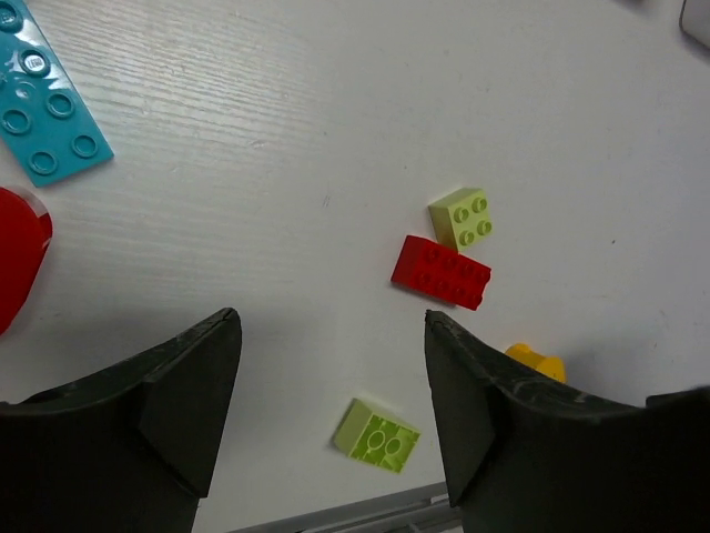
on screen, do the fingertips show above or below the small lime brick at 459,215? Below
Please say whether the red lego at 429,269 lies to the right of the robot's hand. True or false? True
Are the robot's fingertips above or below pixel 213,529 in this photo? Above
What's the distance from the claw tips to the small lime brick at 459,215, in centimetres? About 15.0cm
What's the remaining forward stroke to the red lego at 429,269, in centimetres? About 9.0cm
